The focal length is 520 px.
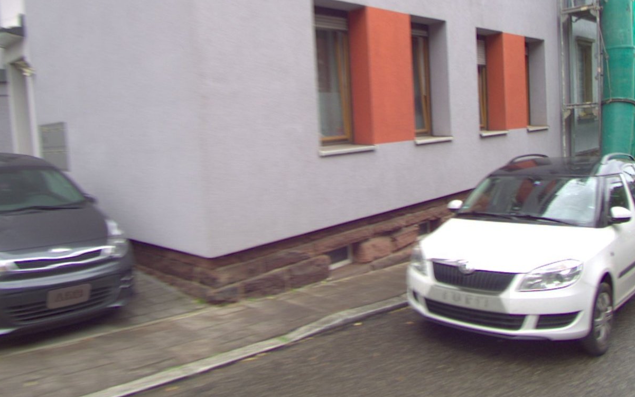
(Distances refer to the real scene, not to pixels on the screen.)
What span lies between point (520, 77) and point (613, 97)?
233 cm

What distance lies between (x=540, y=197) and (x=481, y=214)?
1.54 m

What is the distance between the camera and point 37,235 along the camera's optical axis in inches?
171

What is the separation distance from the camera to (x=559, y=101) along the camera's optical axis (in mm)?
11811

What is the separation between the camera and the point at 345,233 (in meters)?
6.85

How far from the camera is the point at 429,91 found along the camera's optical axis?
28.0ft

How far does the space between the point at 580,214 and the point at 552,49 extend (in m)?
7.70

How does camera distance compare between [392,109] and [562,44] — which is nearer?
[392,109]

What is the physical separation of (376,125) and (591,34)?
9.47m

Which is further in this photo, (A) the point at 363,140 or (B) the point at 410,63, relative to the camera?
(B) the point at 410,63

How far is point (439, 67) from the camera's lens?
840 centimetres

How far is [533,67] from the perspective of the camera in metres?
11.3

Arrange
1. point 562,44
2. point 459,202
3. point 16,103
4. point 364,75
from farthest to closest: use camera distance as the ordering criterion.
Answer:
point 562,44, point 16,103, point 364,75, point 459,202

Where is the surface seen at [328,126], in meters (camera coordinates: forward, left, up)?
(7.40, -0.16, 1.00)

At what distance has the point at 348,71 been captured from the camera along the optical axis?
23.3ft

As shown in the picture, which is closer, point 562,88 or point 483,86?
point 483,86

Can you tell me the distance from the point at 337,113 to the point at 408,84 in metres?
1.10

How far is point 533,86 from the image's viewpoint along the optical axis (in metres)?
11.4

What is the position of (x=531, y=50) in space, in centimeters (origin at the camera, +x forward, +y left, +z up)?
(1125, -460, 306)

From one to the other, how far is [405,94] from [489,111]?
3268mm

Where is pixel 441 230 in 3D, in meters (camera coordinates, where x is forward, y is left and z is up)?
(5.03, -1.18, -0.29)

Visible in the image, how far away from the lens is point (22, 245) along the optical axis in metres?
4.26

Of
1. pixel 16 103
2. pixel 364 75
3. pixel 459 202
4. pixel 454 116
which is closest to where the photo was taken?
pixel 459 202
